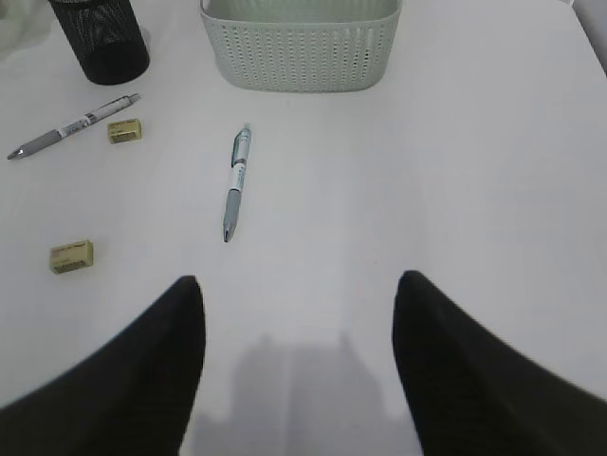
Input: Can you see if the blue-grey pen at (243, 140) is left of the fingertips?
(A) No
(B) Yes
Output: B
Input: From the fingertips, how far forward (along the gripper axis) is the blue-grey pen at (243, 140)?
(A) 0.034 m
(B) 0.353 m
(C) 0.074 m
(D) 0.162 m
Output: B
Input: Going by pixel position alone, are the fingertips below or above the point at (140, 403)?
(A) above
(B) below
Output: A
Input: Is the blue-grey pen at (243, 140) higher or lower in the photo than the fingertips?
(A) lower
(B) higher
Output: B
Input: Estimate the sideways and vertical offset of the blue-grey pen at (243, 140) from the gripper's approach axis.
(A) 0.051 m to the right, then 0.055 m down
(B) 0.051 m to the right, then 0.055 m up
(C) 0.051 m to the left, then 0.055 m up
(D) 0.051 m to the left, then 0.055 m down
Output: D
